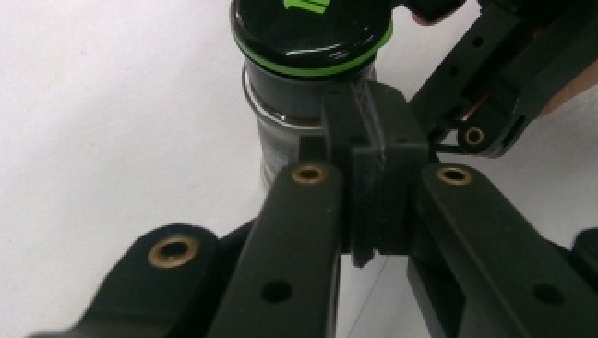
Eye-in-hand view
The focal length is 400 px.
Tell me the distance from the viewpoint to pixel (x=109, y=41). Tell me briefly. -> 23.1cm or so.
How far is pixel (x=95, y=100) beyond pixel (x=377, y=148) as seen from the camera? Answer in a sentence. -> My estimate is 13.3cm.
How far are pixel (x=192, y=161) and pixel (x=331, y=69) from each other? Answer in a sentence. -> It comes to 12.6cm.
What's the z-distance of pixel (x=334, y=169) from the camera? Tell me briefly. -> Roughly 8.1cm.
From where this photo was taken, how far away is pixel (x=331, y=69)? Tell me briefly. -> Approximately 9.1cm.
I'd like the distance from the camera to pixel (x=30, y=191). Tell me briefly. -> Roughly 19.5cm.
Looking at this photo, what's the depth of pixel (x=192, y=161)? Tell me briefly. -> Estimated at 20.1cm.
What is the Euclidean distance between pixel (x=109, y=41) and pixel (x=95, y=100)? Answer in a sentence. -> My estimate is 4.0cm.
